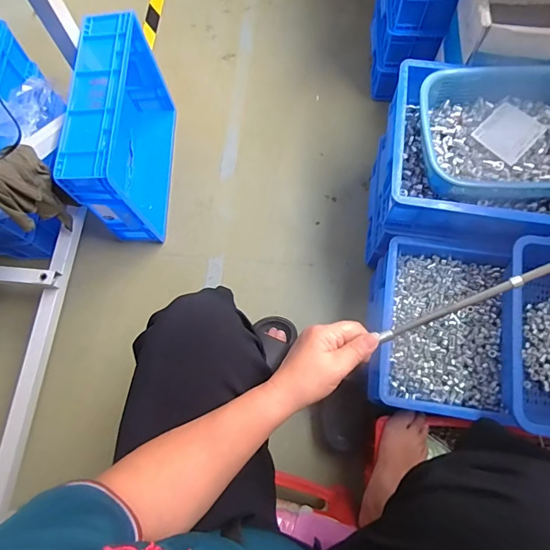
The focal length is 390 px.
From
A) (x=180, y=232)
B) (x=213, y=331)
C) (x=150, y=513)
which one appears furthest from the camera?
(x=180, y=232)

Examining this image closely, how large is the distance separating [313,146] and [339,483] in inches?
31.76

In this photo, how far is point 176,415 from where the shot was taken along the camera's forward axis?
41.2 cm

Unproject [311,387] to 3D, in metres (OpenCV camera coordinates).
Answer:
(0.036, 0.111, 0.388)

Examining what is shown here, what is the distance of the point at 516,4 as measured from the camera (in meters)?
0.795

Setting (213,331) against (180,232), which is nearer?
(213,331)

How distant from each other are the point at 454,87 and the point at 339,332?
1.933ft

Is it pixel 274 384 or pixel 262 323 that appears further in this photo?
pixel 262 323

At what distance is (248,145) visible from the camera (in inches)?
41.91

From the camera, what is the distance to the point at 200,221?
0.993 metres

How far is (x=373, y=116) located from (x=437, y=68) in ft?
1.158

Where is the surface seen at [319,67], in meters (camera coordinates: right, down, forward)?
(0.133, -0.613, 1.161)

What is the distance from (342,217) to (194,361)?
2.199ft

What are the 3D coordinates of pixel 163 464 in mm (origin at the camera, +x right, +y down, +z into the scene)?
(-105, 179, 373)

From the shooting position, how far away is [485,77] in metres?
0.731

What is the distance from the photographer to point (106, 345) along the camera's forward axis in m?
0.919

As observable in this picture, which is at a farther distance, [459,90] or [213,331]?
[459,90]

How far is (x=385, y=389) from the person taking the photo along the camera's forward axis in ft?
2.163

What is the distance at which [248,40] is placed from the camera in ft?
3.939

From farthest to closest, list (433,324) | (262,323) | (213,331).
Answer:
(262,323) > (433,324) > (213,331)

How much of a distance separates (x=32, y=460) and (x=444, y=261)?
0.919 metres

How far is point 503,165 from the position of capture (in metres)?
0.686

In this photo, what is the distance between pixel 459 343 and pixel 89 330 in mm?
779
